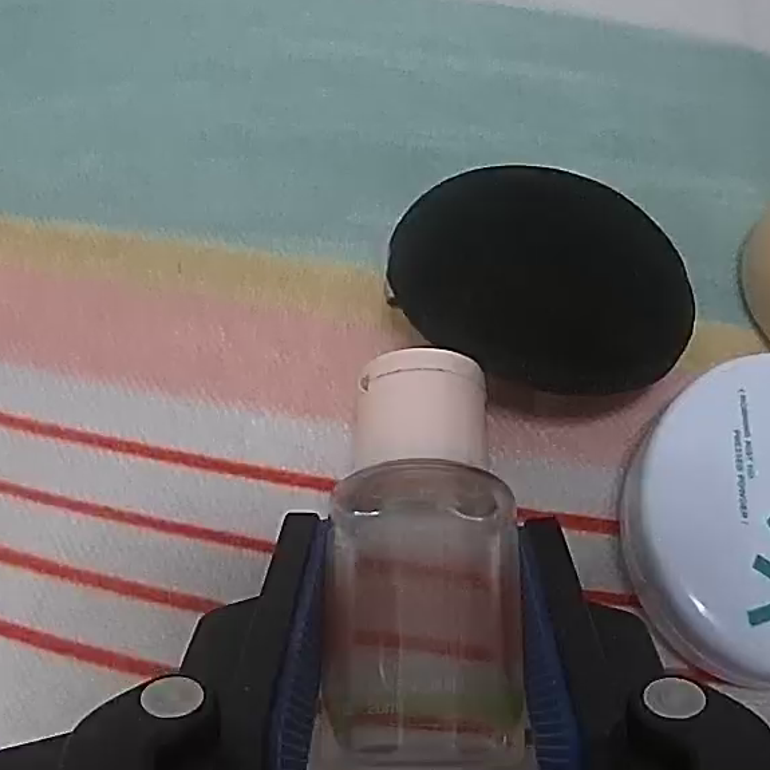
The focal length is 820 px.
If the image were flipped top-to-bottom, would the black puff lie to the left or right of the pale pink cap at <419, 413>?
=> Right.
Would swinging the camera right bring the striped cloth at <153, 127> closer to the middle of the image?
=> No.
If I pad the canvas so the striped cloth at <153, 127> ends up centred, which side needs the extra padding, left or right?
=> Left.
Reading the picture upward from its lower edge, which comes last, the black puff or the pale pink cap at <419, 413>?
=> The black puff.
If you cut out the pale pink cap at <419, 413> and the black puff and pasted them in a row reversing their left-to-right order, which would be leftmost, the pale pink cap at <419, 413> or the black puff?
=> The black puff.
